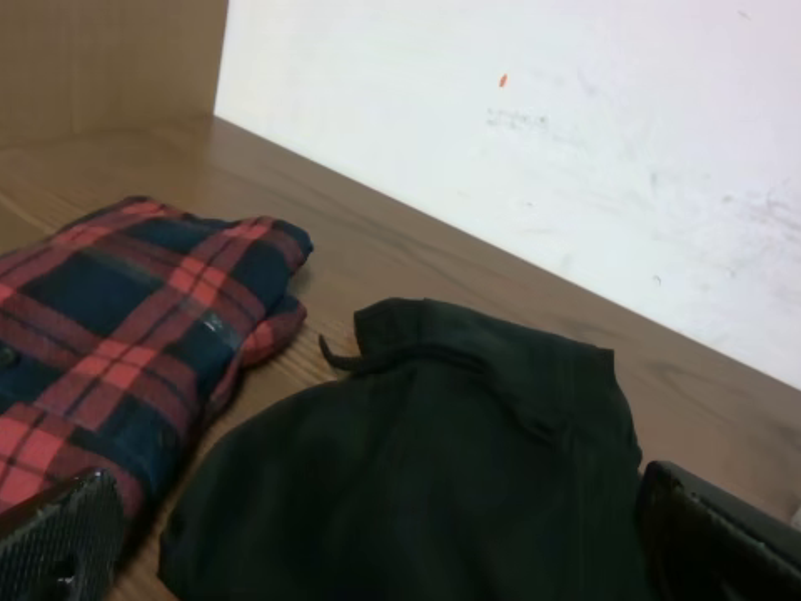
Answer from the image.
[request] whats the distance to the red plaid shirt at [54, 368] from the gripper fingers
Options: 19.9 cm | 9.8 cm
[reply] 19.9 cm
[request] Is the teal garment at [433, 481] positioned less than 10 cm from the arm's fingertips?
Options: No | Yes
[reply] No
